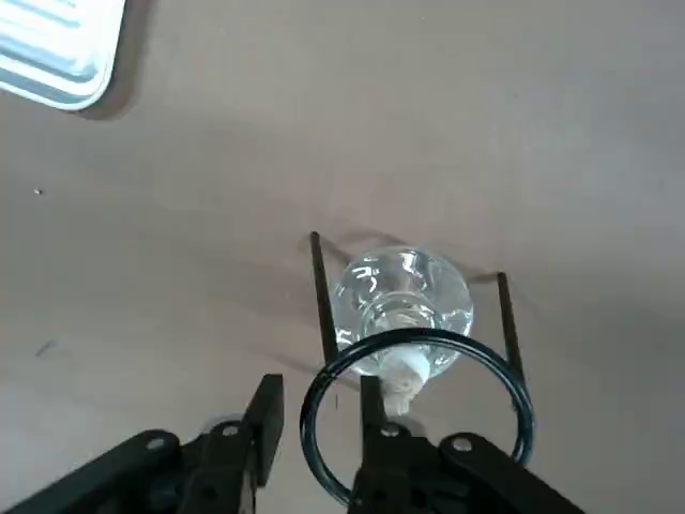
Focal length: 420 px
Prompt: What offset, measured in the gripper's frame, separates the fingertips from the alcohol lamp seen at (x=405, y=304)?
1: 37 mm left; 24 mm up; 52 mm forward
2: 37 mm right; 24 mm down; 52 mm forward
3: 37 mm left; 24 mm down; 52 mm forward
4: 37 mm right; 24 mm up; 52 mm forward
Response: 4

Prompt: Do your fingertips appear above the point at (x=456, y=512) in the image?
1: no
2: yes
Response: 2

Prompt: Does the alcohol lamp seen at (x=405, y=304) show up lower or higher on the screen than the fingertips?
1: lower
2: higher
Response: 2

